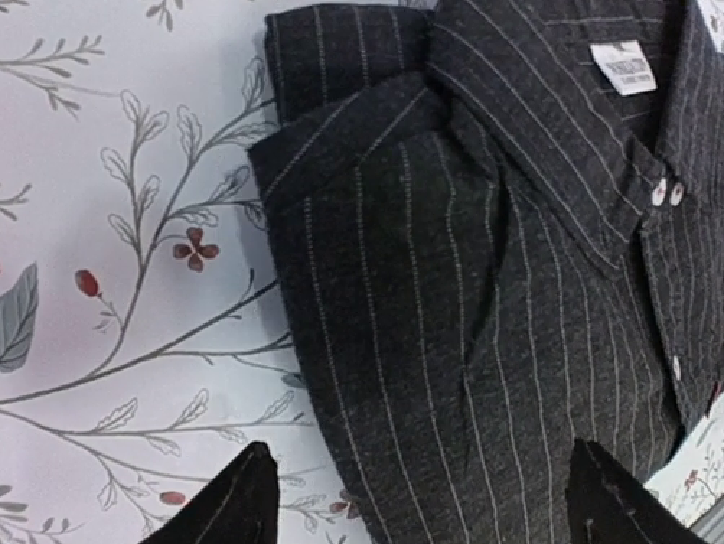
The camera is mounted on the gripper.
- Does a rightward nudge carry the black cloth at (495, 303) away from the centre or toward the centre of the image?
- Away from the centre.
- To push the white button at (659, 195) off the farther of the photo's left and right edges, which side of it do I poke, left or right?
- Right.
